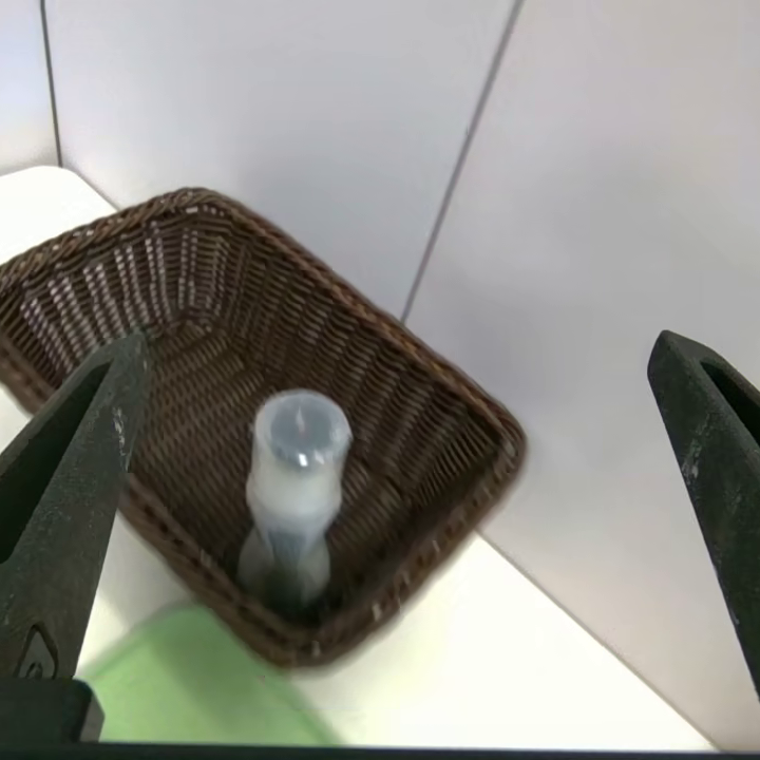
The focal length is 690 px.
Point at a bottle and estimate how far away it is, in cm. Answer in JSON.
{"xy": [302, 429], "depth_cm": 28.4}
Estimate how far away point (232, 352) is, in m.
0.509
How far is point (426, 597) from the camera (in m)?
0.432
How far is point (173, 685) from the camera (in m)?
0.362
